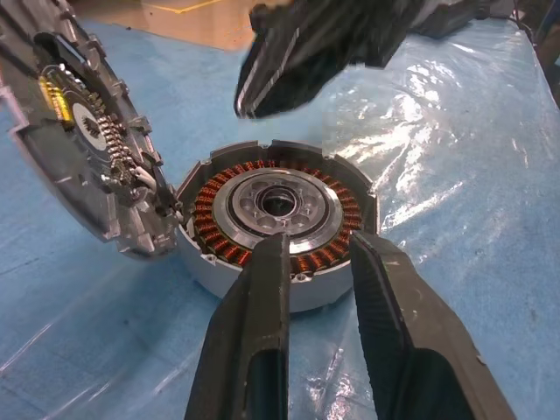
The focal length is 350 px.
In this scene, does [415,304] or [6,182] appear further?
[6,182]

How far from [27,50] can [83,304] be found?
0.10 m

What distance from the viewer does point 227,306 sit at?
0.07 metres

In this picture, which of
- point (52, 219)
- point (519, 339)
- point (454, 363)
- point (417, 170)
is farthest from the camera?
point (417, 170)

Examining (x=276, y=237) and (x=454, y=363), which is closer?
(x=454, y=363)

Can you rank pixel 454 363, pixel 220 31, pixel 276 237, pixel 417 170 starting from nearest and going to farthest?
pixel 454 363
pixel 276 237
pixel 417 170
pixel 220 31

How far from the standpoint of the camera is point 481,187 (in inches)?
9.15

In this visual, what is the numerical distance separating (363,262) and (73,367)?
0.372 ft

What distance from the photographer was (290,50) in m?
0.12

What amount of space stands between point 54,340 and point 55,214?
7.7 cm

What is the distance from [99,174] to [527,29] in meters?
0.81

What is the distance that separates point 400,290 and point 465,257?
13.4 centimetres

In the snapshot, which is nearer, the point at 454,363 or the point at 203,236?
the point at 454,363

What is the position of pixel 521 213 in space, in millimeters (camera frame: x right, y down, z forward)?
(150, 1, 214)

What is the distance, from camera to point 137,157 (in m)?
0.13

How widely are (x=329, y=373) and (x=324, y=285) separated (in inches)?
1.34

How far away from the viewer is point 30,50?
0.09 m

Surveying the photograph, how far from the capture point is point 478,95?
359 millimetres

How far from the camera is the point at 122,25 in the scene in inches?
16.95

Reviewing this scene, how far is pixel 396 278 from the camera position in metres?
0.07

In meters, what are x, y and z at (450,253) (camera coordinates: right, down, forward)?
(0.090, 0.022, 0.183)

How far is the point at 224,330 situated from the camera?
0.07 meters

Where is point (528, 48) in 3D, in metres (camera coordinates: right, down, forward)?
(0.381, -0.253, 0.525)
